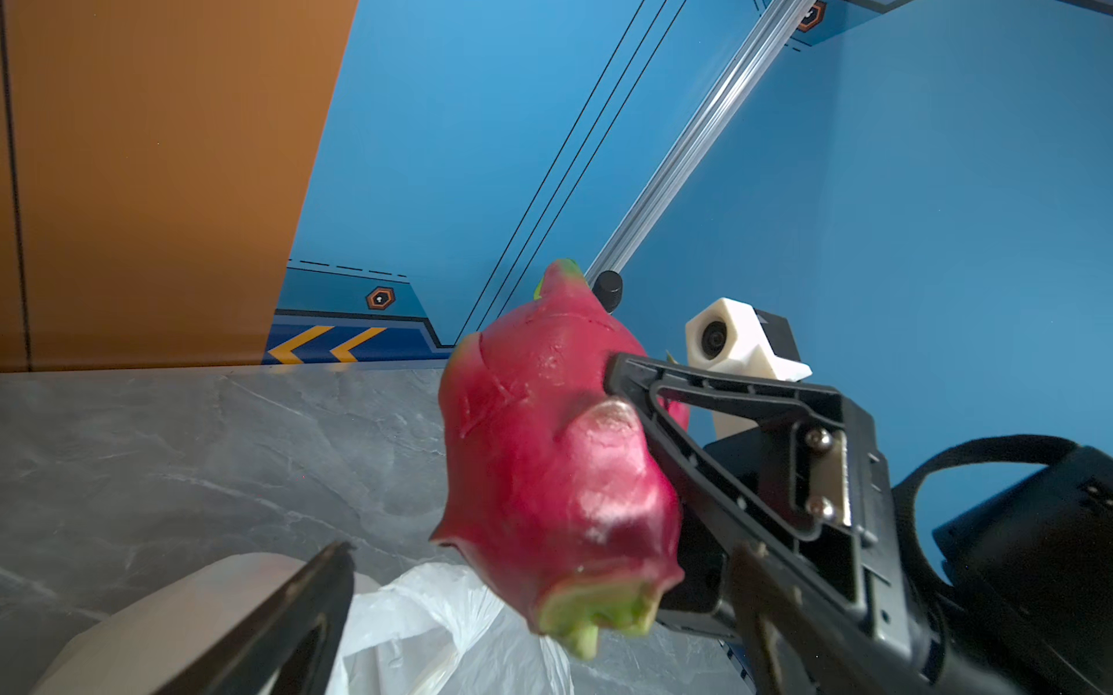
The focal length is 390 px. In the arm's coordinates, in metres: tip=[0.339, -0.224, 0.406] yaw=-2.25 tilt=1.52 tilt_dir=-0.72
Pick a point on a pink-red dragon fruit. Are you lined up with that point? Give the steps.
Pink-red dragon fruit: pixel (542, 450)
Going straight down, the gripper lands at: (531, 574)
Gap right in the picture: about -0.009 m, after correcting for the viewing angle (in raw pixels, the point is right of the landing spot)
Gap up in the picture: about 0.019 m
Picture right, in the arm's axes = (cos(yaw), sin(yaw)) = (cos(-2.25), sin(-2.25)) = (-0.628, -0.778)
Picture up, in the arm's axes = (-sin(yaw), cos(yaw)) = (0.778, -0.628)
Move = gap right * picture right + gap up * picture up = -0.009 * (-0.628, -0.778) + 0.019 * (0.778, -0.628) = (0.020, -0.005) m
Goal = tip + move = (0.339, -0.224) + (0.020, -0.005) = (0.359, -0.229) m
Distance to move = sqrt(0.020^2 + (-0.005)^2) = 0.021 m
Lined up (within 0.02 m)? 0.021 >= 0.02, so no
